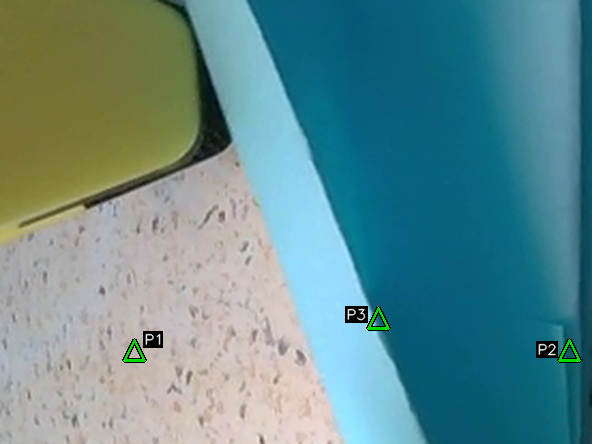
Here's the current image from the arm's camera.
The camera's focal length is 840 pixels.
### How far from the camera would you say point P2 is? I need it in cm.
I'd say 9 centimeters.

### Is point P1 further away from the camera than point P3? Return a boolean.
true

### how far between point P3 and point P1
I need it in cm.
Somewhere around 8 centimeters.

